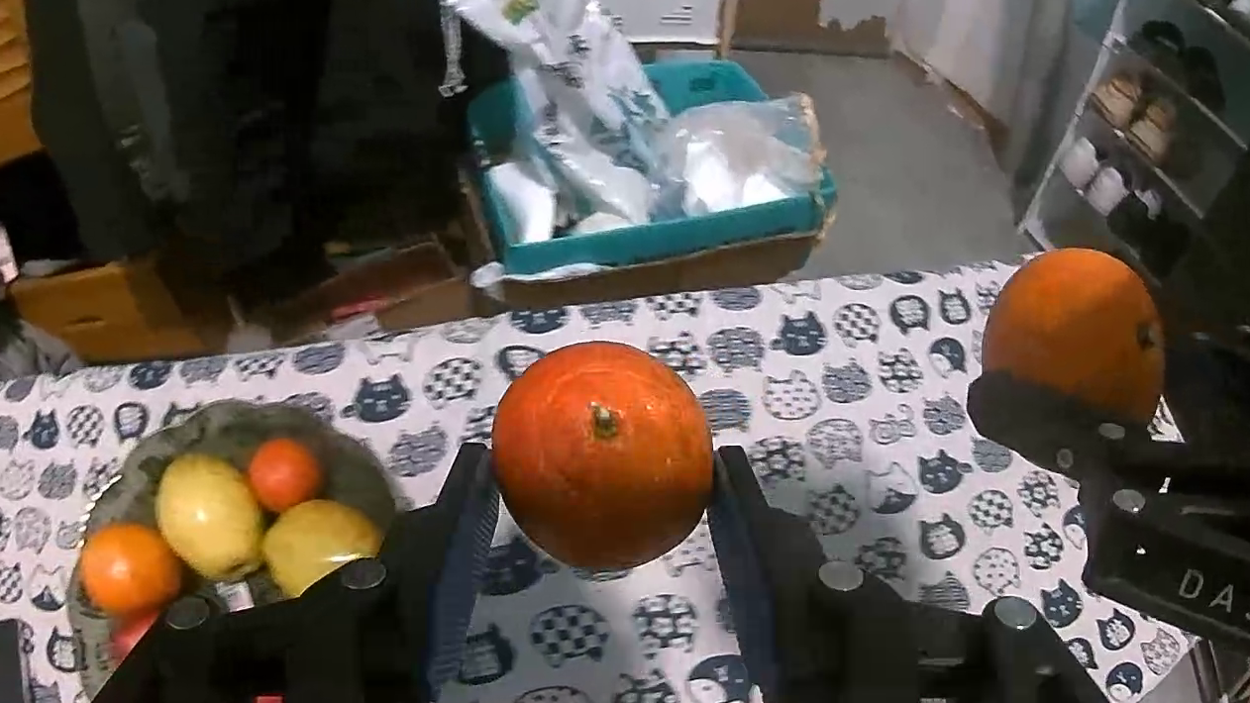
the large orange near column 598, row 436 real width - 40 millimeters
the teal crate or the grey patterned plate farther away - the teal crate
